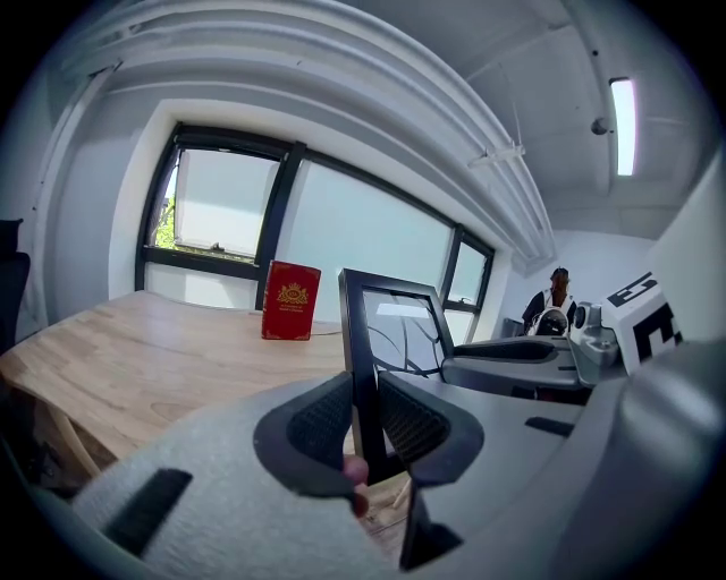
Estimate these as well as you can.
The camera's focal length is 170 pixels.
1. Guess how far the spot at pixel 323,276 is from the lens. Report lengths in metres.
1.24 m
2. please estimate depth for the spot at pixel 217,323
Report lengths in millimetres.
517 mm
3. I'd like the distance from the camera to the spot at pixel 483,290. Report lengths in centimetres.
205 cm
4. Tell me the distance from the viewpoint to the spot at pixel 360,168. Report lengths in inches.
44 in
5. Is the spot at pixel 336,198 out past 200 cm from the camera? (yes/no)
no
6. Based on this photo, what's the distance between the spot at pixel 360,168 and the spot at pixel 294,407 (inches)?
56 in
